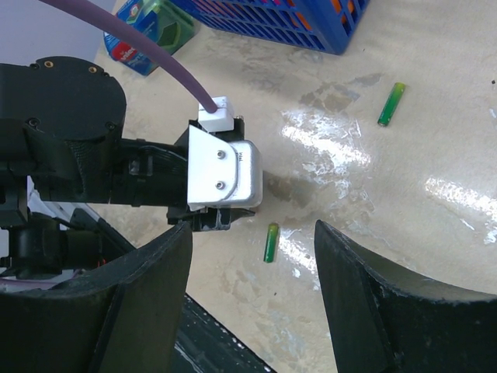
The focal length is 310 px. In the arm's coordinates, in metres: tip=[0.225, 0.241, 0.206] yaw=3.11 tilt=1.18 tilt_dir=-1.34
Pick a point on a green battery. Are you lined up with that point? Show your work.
Green battery: at (399, 87)
Where the gripper would land, going straight down: (354, 244)
Error right in the picture ≈ 0.058 m
Error up in the picture ≈ 0.150 m
Picture right, in the arm's axes = (cos(yaw), sin(yaw)) = (cos(3.11), sin(3.11)) = (-1.000, 0.032)
Picture up, in the arm's axes = (-sin(yaw), cos(yaw)) = (-0.032, -1.000)
Move = error right * picture right + error up * picture up = 0.058 * (-1.000, 0.032) + 0.150 * (-0.032, -1.000) = (-0.063, -0.148) m
Target = tip + move = (0.225, 0.241) + (-0.063, -0.148) = (0.162, 0.093) m
Distance to move = sqrt((-0.063)^2 + (-0.148)^2) = 0.161 m
Lined up (within 0.02 m)? 0.161 >= 0.02, so no
